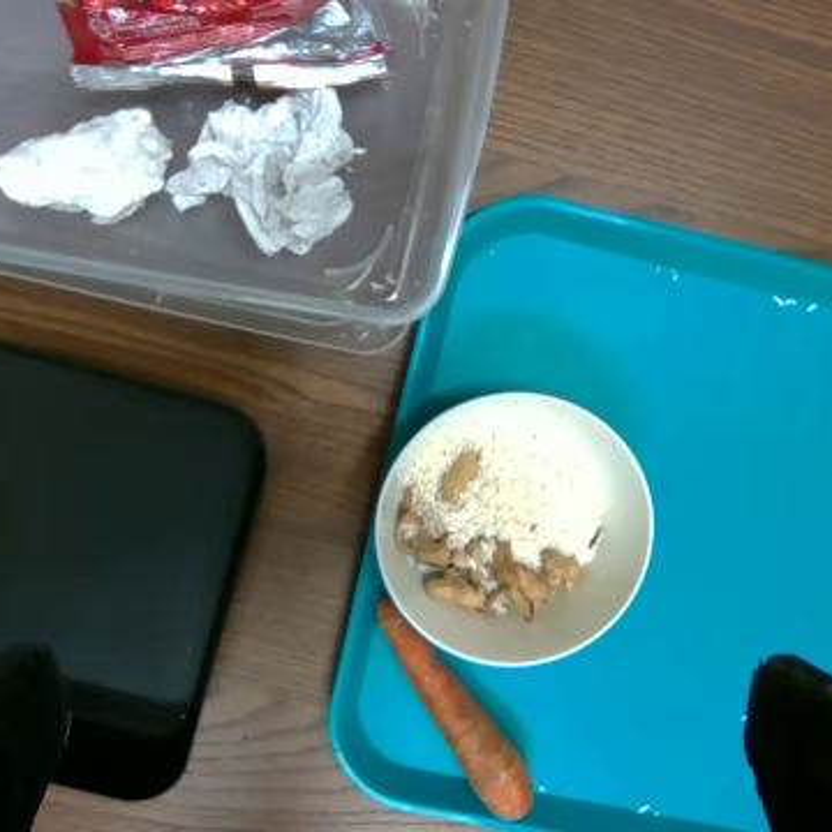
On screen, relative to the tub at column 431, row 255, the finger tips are lower.
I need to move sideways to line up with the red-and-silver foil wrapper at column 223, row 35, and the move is 2.9 in left.
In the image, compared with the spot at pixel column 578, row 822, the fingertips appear higher.
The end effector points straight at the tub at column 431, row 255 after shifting 0.3 in right and 0.4 in up.
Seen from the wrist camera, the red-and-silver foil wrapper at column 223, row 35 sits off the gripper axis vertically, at 3.1 in up.
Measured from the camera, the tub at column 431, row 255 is 10.0 in away.
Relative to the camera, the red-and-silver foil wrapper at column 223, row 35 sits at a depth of 11.7 in.
